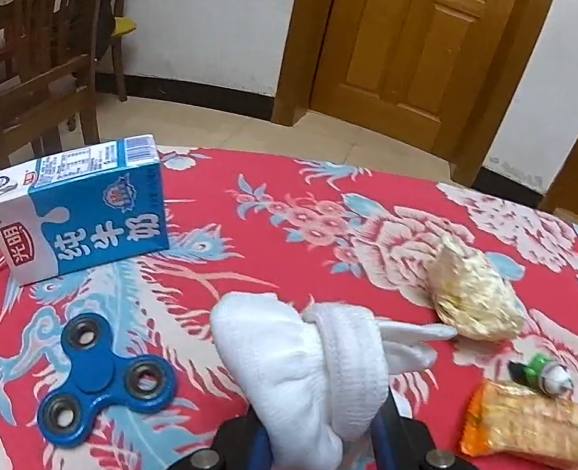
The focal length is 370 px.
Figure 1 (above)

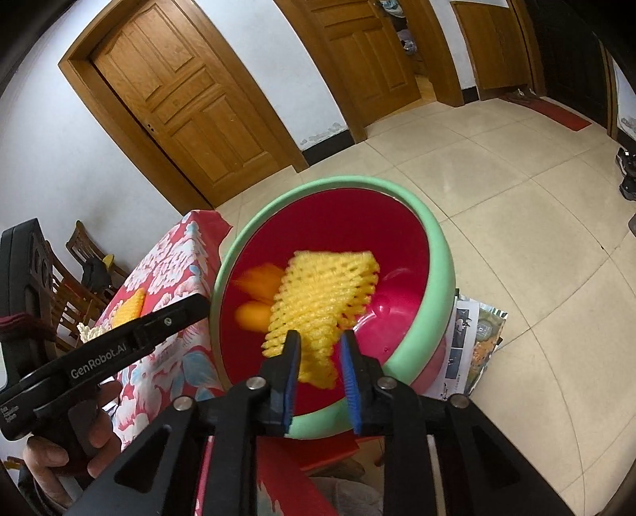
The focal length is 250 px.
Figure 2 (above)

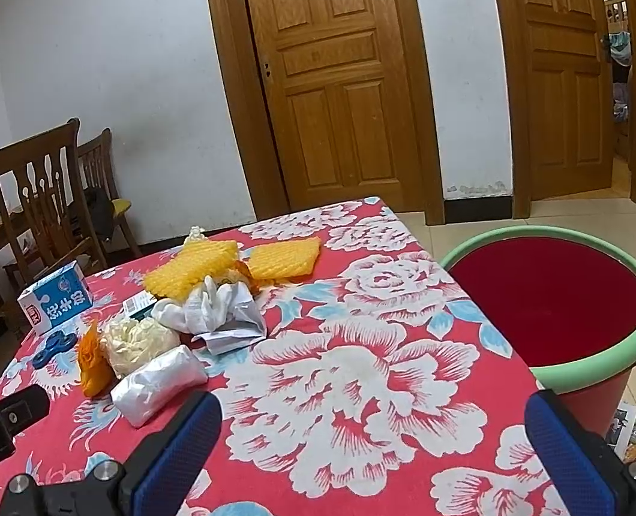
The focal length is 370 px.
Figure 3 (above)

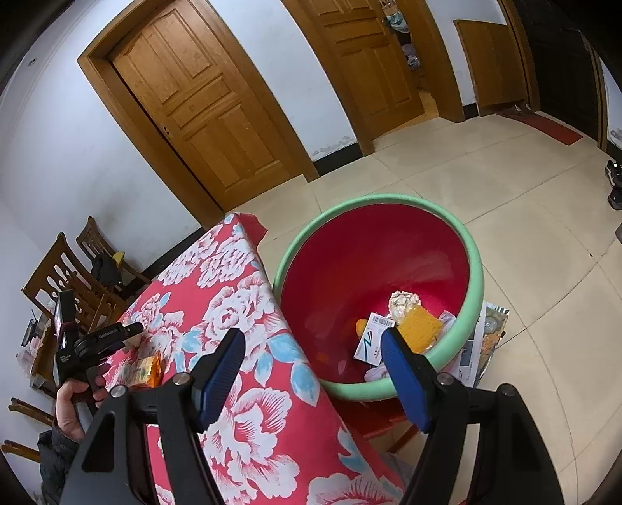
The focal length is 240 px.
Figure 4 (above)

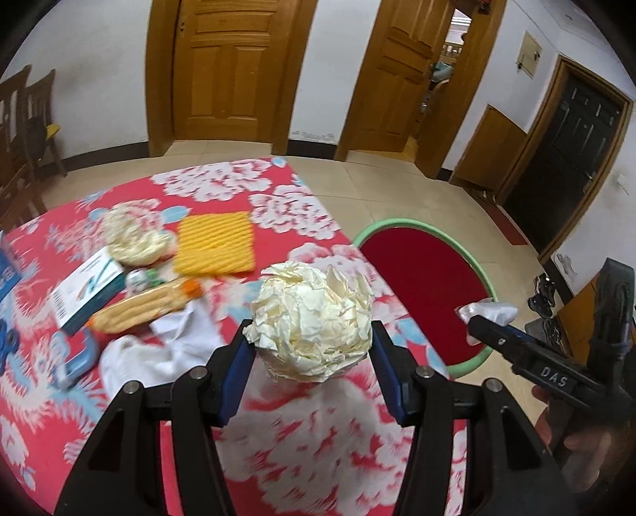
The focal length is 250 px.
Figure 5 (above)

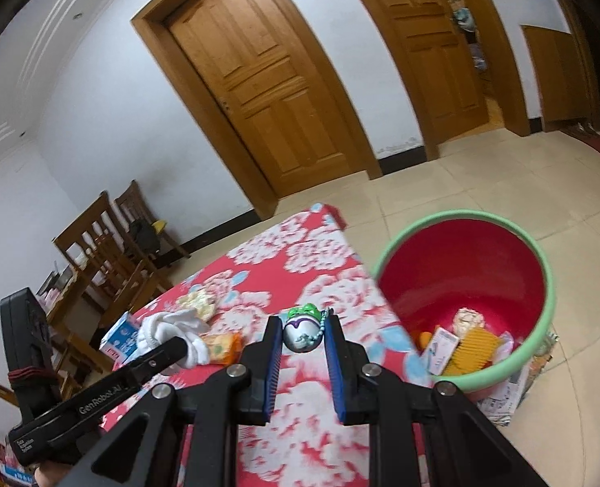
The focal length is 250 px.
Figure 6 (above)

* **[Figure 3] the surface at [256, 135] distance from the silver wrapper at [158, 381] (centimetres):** 183.9
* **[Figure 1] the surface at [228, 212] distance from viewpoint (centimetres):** 26.7
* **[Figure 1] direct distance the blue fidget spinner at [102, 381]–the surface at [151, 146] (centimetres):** 12.9
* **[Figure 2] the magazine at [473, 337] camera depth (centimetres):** 31.4
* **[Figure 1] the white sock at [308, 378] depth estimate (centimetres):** 9.2
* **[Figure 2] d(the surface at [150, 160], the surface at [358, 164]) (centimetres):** 145.8
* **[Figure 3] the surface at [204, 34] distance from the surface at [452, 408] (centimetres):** 200.4
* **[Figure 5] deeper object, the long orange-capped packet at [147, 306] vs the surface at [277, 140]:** surface at [277, 140]
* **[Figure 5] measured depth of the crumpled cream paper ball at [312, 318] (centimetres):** 9.3
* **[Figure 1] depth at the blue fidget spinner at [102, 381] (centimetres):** 14.6
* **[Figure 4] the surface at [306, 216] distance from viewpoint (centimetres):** 138.9
